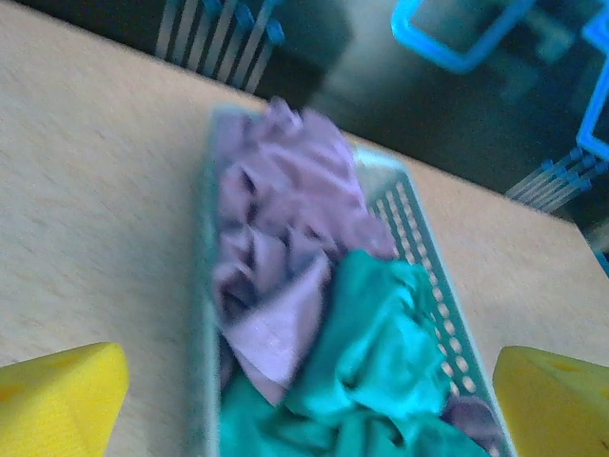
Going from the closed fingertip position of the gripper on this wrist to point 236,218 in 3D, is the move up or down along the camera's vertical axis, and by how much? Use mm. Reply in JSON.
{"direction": "up", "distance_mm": 40}

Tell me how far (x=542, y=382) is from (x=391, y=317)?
0.480 ft

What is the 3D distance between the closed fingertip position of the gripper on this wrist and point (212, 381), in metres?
0.11

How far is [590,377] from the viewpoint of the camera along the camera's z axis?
0.07m

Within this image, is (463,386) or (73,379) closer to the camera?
(73,379)

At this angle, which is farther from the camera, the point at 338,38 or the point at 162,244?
the point at 338,38

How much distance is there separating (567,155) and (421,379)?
568 millimetres

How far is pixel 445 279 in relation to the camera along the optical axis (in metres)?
0.31

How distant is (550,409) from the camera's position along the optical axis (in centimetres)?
7.3

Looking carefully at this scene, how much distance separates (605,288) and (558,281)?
153 mm

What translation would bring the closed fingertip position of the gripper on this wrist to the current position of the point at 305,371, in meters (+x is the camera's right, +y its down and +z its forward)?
(0.000, 0.044, 0.109)

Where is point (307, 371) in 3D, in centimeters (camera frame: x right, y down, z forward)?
(0.2, 7.8, 20.1)

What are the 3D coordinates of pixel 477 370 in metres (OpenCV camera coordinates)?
(0.129, 0.106, 0.274)

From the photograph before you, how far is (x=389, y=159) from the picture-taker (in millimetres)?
379

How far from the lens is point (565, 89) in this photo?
0.50m

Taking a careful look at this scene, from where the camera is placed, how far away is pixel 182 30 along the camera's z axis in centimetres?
40.7

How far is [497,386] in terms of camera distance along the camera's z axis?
9.2 cm

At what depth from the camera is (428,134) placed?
54.7 centimetres

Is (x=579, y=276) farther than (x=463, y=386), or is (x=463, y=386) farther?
(x=579, y=276)

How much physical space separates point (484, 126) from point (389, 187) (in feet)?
0.84

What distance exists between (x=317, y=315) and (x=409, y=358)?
0.07 meters

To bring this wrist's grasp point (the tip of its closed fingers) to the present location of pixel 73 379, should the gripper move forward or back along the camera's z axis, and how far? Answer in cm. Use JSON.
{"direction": "back", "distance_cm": 1.8}

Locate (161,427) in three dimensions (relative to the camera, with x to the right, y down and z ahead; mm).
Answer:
(-90, 126, 231)

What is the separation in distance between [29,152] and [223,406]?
249mm

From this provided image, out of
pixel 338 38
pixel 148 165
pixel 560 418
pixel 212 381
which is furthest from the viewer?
pixel 338 38

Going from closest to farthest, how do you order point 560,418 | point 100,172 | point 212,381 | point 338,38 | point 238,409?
point 560,418 → point 212,381 → point 238,409 → point 100,172 → point 338,38

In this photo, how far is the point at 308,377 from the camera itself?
20.0cm
